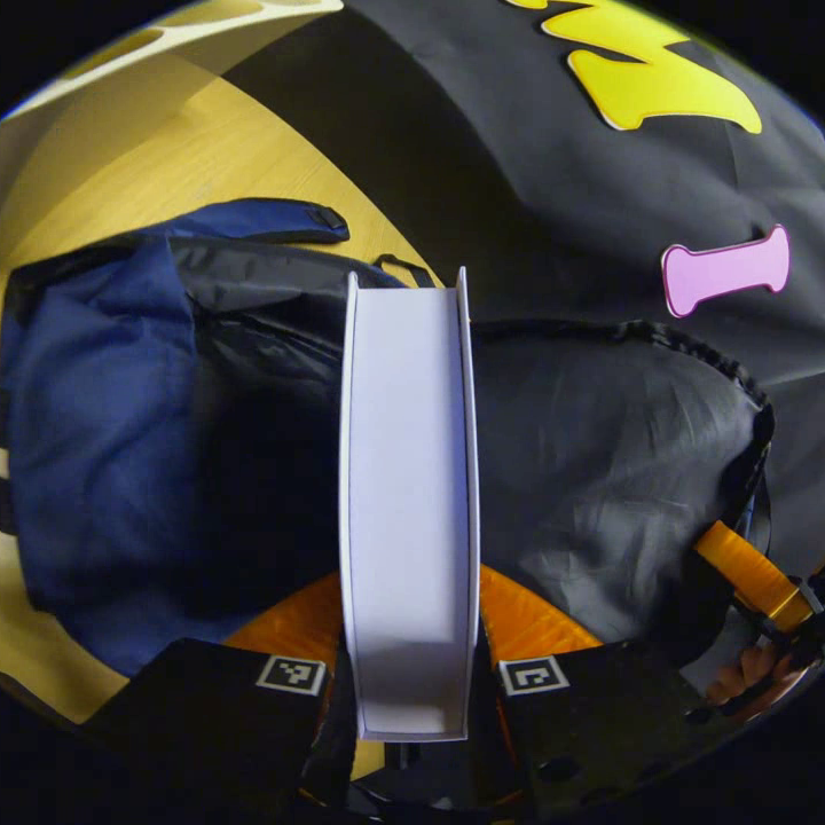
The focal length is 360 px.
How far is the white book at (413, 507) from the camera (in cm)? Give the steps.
Real size ≈ 4.0 cm
Edges: (338, 509), (479, 506)
Size in the image = √((479 - 338)² + (509 - 506)²) = 141 px
Depth = focal length × real size / size in the image = 360 × 4.0 / 141 = 10.2 cm
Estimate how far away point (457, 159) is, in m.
0.321
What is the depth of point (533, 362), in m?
0.160
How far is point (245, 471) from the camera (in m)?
0.162
